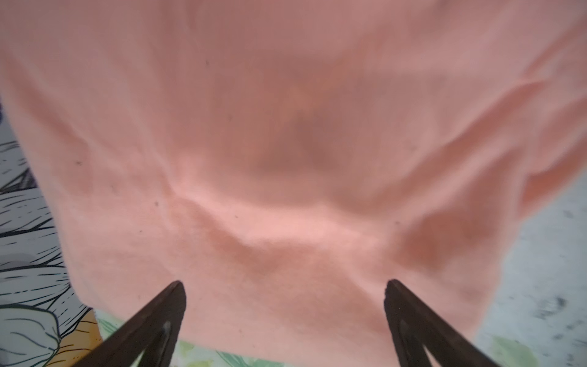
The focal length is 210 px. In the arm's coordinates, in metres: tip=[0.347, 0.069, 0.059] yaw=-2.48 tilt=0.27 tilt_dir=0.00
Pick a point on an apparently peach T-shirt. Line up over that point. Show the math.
Apparently peach T-shirt: at (284, 154)
Going straight down, the gripper lands at: (294, 253)
Error right in the image ≈ -0.006 m
Error up in the image ≈ 0.056 m
Image right, in the arm's axes = (cos(yaw), sin(yaw)) = (cos(-2.48), sin(-2.48)) = (-0.789, -0.614)
Image up, in the arm's axes = (-sin(yaw), cos(yaw)) = (0.614, -0.789)
Move = error right · image right + error up · image up = -0.006 · (-0.789, -0.614) + 0.056 · (0.614, -0.789) = (0.039, -0.041) m
Goal = tip + move = (0.347, 0.069) + (0.039, -0.041) = (0.386, 0.028) m
Length of the move = √(0.039² + (-0.041)²) = 0.057 m
Lined up already (within 0.02 m)? 0.057 ≥ 0.02, so no
